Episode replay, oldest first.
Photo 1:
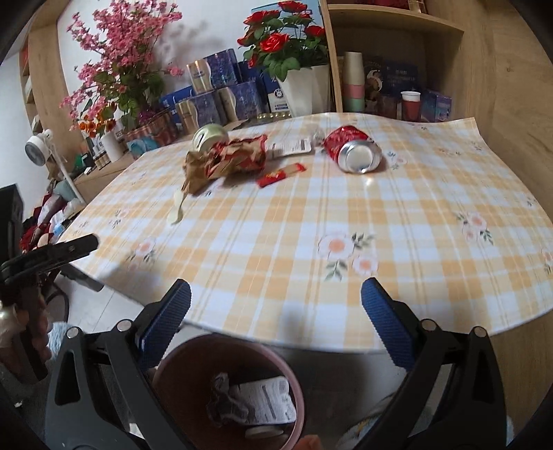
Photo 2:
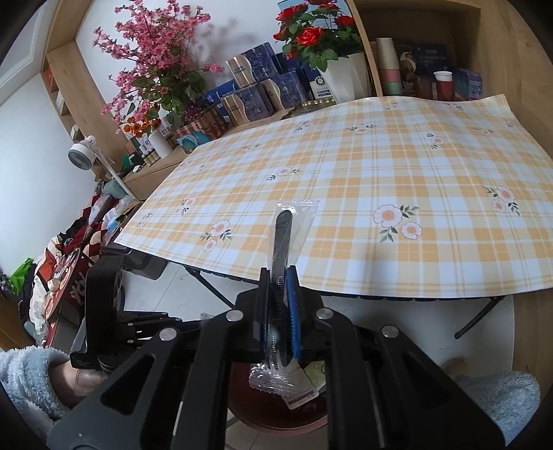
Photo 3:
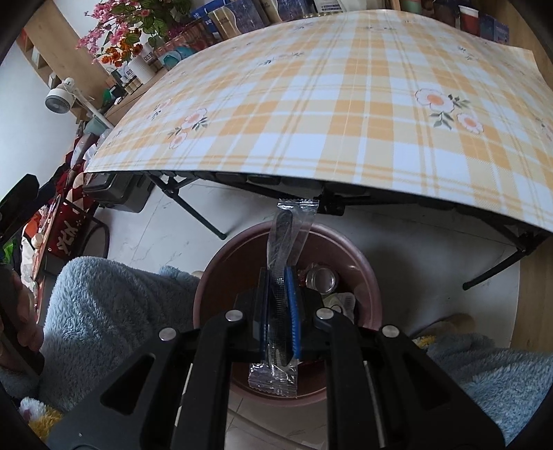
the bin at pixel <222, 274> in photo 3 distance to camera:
32.1 cm
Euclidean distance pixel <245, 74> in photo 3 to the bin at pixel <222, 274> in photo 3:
30.3 cm
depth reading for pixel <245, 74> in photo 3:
24.9 cm
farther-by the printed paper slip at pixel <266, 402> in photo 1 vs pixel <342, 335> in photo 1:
17.1 cm
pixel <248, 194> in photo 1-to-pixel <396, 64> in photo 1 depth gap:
22.9 cm
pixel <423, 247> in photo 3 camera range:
50.4 cm
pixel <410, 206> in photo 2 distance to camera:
24.0 cm
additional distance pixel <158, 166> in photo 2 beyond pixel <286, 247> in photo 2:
102.4 cm
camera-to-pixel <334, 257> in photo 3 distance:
31.4 cm
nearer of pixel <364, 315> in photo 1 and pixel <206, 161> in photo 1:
pixel <364, 315> in photo 1
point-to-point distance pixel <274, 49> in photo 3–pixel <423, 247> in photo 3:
60.7 cm
